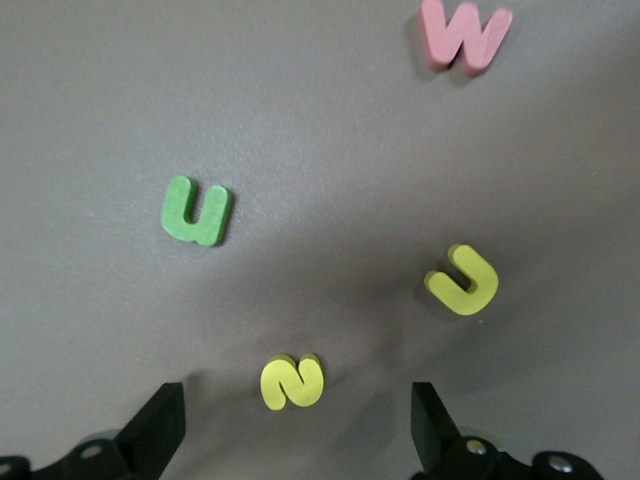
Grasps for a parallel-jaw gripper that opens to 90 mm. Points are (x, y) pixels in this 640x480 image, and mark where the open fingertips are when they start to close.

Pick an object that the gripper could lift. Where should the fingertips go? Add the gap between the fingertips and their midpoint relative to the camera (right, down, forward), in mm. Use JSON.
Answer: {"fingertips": [[419, 242], [499, 318]], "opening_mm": 46, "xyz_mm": [55, 15, 156]}

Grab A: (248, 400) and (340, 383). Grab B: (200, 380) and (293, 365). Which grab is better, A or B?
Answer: A

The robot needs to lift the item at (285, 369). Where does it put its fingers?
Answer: [[281, 328], [301, 425]]

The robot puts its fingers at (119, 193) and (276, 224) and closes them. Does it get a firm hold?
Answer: Yes

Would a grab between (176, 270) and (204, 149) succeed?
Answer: Yes

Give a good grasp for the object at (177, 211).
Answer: [[140, 194], [254, 228]]

